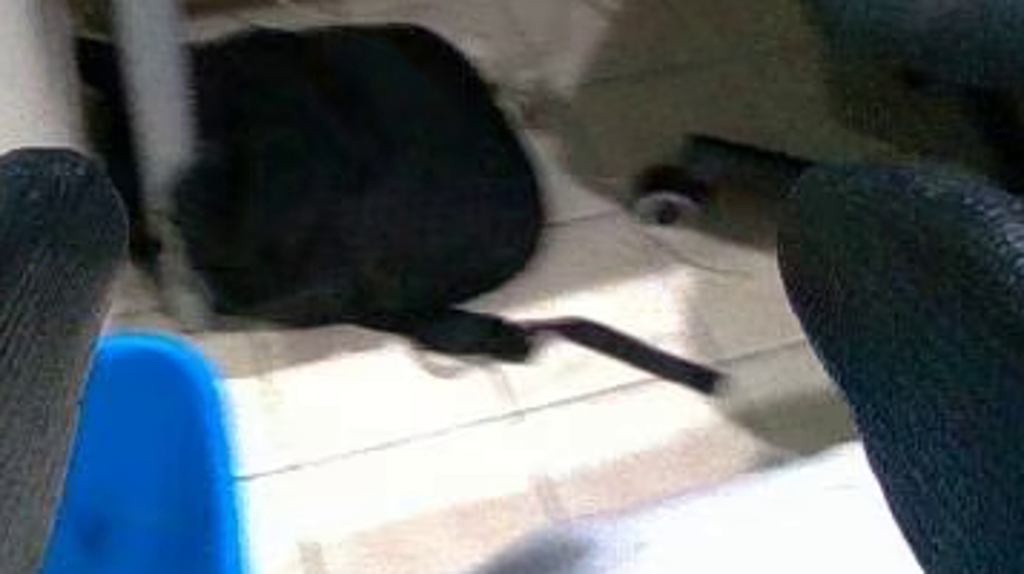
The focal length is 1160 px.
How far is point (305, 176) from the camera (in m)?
0.94
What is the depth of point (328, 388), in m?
0.94
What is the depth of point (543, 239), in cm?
93.9
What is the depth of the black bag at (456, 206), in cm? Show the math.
Actual size ~ 24.3 cm
Edges: (435, 349), (476, 74)
Size in pixels = sqrt((476 - 435)**2 + (349 - 74)**2) = 278 px
Depth = focal length * actual size / size in pixels = 1160 * 24.3 / 278 = 101.4 cm
